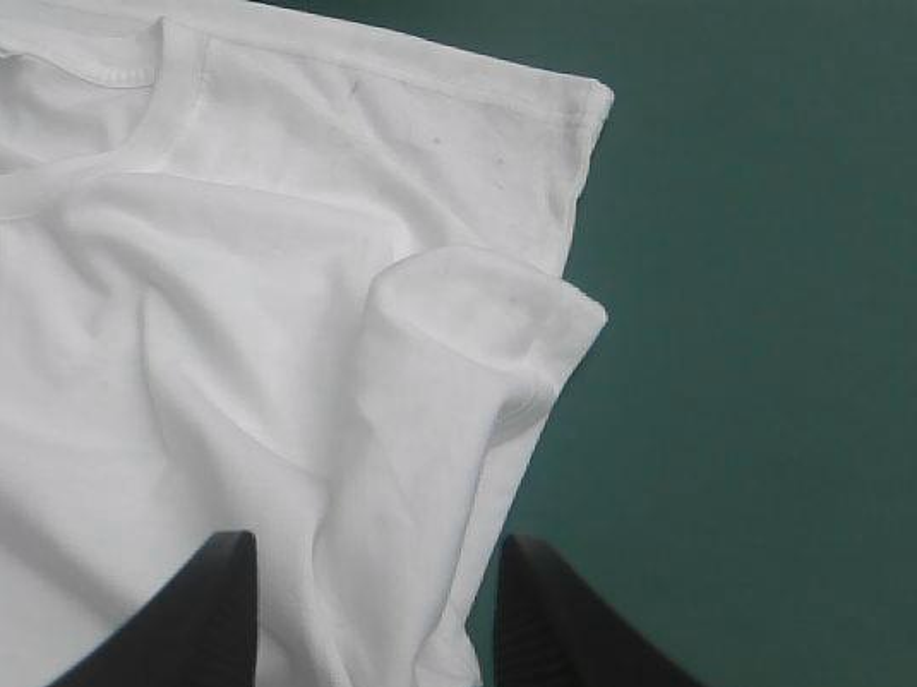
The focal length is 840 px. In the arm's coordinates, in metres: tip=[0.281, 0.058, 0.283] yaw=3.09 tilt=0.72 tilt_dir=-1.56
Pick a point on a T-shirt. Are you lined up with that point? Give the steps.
T-shirt: at (199, 269)
Where the gripper would land if it went straight down: (390, 644)
Error right in the picture ≈ -0.081 m
Error up in the picture ≈ 0.148 m
Picture right, in the arm's axes = (cos(yaw), sin(yaw)) = (cos(3.09), sin(3.09)) = (-0.999, 0.052)
Picture up, in the arm's axes = (-sin(yaw), cos(yaw)) = (-0.052, -0.999)
Move = error right × picture right + error up × picture up = -0.081 × (-0.999, 0.052) + 0.148 × (-0.052, -0.999) = (0.073, -0.152) m
New position = tip + move = (0.281, 0.058) + (0.073, -0.152) = (0.354, -0.094) m
Distance to move = √(0.073² + (-0.152)²) = 0.169 m
Lined up (within 0.02 m)? 0.169 ≥ 0.02, so no
